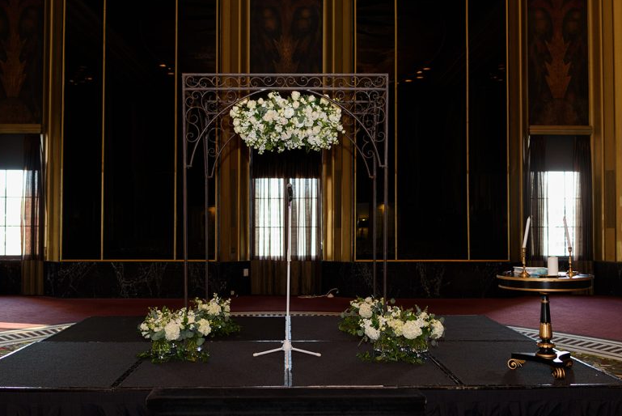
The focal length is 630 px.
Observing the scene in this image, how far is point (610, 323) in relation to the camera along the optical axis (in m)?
8.06

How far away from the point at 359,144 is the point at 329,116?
521 cm

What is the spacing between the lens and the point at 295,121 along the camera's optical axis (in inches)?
215

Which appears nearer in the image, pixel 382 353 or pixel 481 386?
pixel 481 386

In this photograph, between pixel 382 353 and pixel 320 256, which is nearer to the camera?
pixel 382 353

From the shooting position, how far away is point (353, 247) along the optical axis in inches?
418

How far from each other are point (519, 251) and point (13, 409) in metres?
8.79

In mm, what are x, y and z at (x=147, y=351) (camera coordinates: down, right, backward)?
(1062, -1208, -4654)

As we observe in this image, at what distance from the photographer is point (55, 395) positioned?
3.72 meters

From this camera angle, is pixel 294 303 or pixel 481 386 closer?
pixel 481 386

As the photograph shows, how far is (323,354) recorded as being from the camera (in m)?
4.72

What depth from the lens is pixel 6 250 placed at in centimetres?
1076

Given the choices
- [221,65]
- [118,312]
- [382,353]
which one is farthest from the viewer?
[221,65]

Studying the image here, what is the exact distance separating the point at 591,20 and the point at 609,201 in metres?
3.17

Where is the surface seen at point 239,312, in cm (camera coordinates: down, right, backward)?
(147, -101, -892)

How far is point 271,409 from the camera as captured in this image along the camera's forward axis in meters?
3.60

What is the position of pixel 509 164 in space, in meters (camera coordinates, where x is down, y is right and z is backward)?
(-0.74, 3.40, -10.81)

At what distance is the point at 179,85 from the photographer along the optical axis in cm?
1067

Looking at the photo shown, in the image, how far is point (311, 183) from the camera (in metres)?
10.8

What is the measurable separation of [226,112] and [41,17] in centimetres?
379

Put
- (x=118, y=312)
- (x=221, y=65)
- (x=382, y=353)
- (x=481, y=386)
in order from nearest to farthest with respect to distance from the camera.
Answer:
(x=481, y=386) → (x=382, y=353) → (x=118, y=312) → (x=221, y=65)

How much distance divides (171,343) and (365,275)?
6.30m

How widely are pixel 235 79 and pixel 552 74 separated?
216 inches
